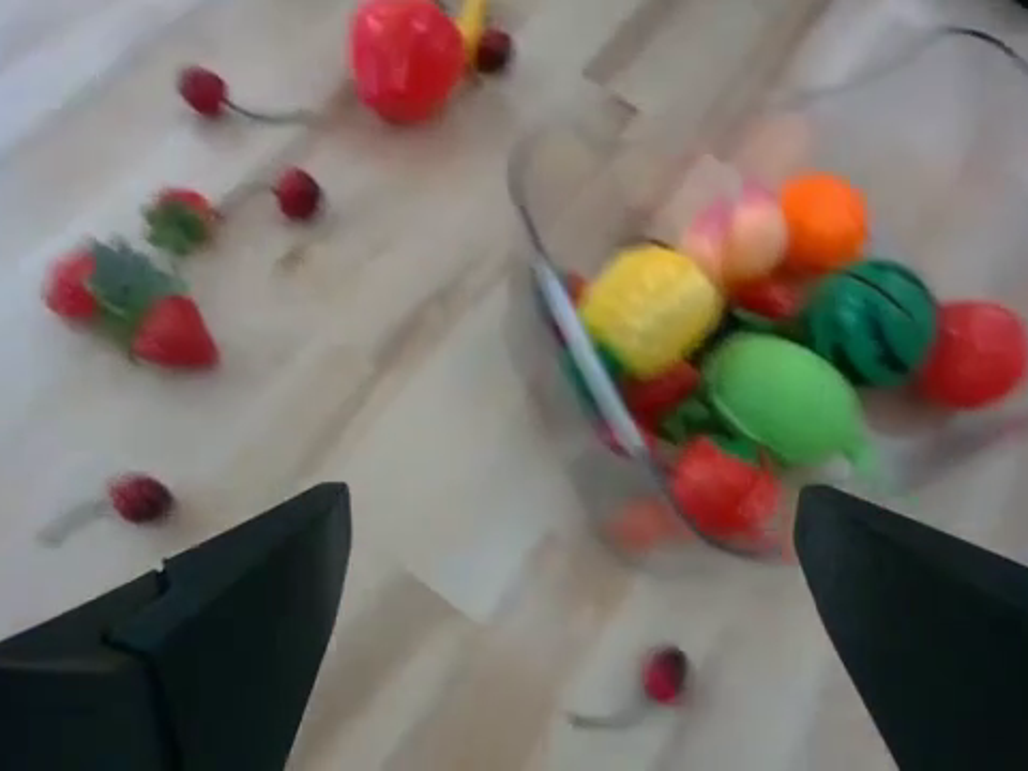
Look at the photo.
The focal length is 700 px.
Q: Determine the physical width of the yellow fruit at pixel (652, 300). Measure in millimetres. Digits only.
A: 48
Q: Between the yellow fruit at pixel (652, 300) and the red berry at pixel (200, 82), how far is it? Measure in millimetres. Digits only.
A: 248
Q: Which of these is closer to the viewer: the red berry at pixel (200, 82) or the yellow fruit at pixel (652, 300)?
A: yellow fruit
